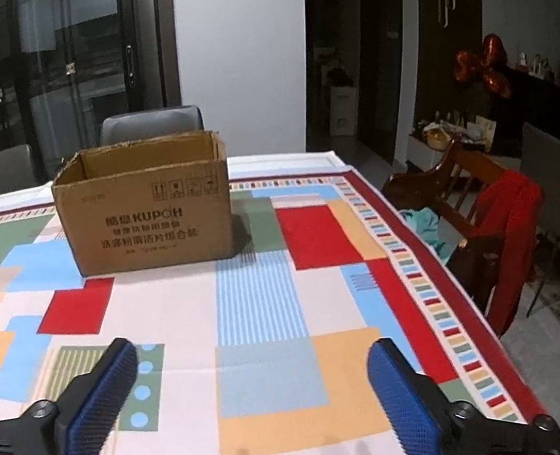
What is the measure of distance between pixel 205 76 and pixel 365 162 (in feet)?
6.372

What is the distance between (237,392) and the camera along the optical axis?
0.906 ft

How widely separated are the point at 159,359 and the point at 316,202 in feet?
1.337

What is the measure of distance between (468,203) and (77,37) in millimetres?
2705

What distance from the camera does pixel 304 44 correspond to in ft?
4.461

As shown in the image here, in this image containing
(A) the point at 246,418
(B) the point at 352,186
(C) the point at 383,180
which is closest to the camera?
(A) the point at 246,418

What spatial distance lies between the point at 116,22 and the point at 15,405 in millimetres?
1630

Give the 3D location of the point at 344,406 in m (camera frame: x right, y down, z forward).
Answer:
(0.062, 0.160, 0.264)

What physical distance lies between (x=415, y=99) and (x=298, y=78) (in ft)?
4.447

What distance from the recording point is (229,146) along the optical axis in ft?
5.101

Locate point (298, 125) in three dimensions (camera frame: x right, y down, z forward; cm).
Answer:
(9.5, -50.1, 155.9)

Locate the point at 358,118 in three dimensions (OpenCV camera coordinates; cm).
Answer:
(90.1, -123.7, 351.9)

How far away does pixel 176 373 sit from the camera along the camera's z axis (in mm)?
290

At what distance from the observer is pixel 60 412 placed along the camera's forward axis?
0.058 meters

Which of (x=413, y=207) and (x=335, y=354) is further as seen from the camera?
(x=413, y=207)

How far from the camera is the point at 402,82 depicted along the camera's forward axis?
2482 millimetres

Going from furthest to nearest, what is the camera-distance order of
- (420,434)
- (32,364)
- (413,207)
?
(413,207)
(32,364)
(420,434)

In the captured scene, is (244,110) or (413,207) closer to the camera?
(413,207)

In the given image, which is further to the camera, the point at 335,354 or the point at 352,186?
the point at 352,186

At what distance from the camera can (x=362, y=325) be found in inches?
13.80

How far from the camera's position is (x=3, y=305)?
0.347 metres

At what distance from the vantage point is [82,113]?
1422 millimetres

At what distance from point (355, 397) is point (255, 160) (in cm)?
65.1
